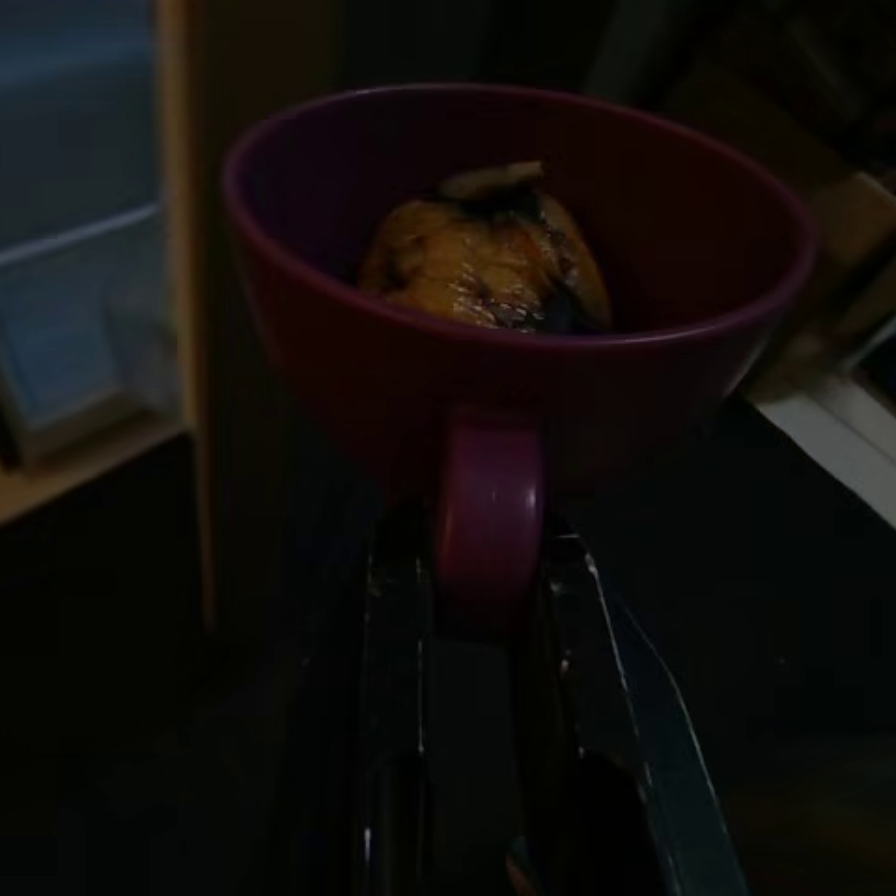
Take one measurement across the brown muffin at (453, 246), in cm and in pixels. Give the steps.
Actual size ≈ 4.4 cm
Edge pixels: (370, 246), (588, 246)
Size in the image = 588 − 370 = 218 px
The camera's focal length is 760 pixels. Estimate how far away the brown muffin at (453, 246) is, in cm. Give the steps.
Depth = focal length × actual size / size in the image = 760 × 4.4 / 218 = 15.3 cm
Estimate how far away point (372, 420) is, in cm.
10.7
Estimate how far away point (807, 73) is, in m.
0.852
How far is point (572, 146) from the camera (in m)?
0.165
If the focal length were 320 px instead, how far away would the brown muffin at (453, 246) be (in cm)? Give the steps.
Depth = focal length × actual size / size in the image = 320 × 4.4 / 218 = 6.5 cm
